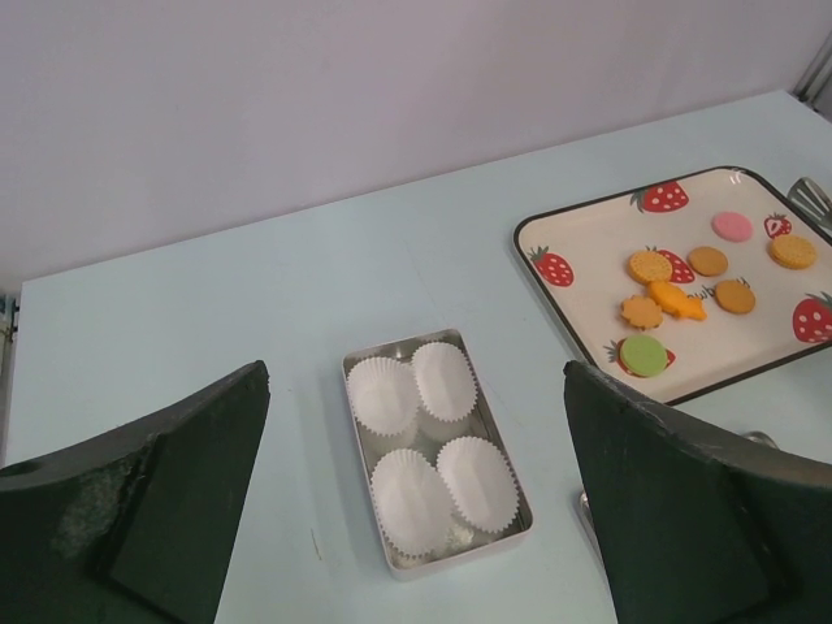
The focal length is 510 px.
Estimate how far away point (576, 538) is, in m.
0.41
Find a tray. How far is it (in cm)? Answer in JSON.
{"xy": [723, 350], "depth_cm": 51.1}
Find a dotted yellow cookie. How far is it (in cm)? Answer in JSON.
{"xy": [793, 252], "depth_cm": 57.9}
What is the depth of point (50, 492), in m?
0.06
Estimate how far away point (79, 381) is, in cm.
49.4
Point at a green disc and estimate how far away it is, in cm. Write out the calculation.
Position in the image: (642, 354)
Edge pixels: (627, 338), (661, 372)
Span in the image = √((661 - 627)² + (372 - 338)²) = 48 px
True span ≈ 4.5 cm
Depth = focal length · true span / span in the image = 510 · 4.5 / 48 = 47.8 cm
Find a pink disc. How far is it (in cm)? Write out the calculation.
Position in the image: (732, 226)
Edge pixels: (713, 226), (752, 226)
Span in the image = 752 - 713 = 39 px
True span ≈ 4.7 cm
Depth = focal length · true span / span in the image = 510 · 4.7 / 39 = 61.5 cm
